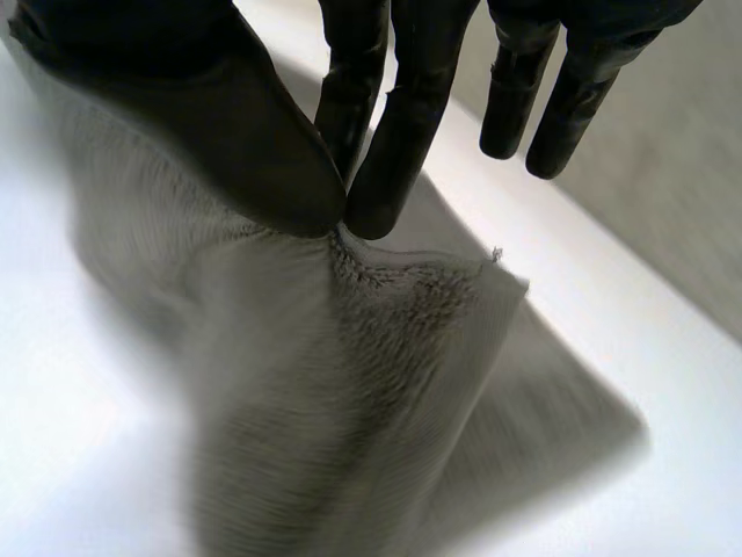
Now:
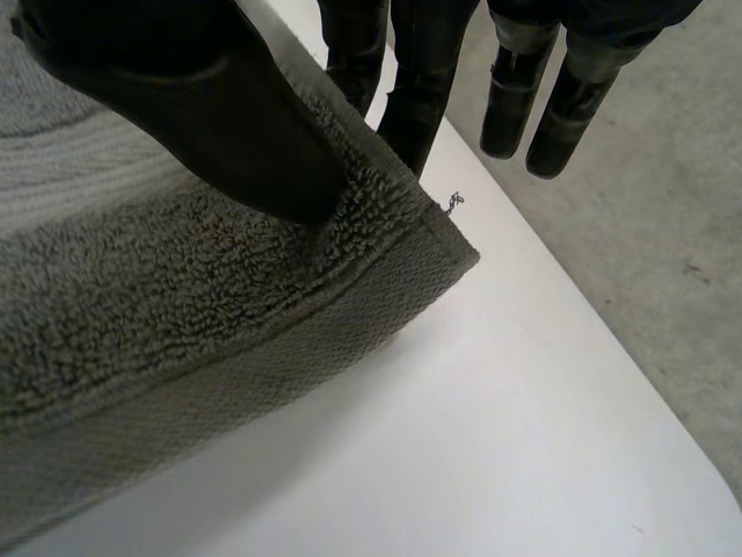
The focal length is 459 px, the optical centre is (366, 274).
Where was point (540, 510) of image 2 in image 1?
out of view
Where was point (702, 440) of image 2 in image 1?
out of view
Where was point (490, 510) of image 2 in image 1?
out of view
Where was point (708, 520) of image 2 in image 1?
out of view
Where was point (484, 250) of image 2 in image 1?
[706, 383]
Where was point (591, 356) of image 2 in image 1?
out of view
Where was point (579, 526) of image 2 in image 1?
out of view
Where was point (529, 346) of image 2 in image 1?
out of view
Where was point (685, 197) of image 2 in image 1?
out of view
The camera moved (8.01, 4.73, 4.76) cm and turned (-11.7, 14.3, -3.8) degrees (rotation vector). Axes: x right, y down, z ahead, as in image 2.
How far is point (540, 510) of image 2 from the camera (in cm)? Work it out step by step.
In image 1: out of view, so can't triangulate
Depth ≈ 28.6 cm
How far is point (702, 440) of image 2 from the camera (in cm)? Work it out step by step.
In image 1: out of view, so can't triangulate
Depth ≈ 50.2 cm
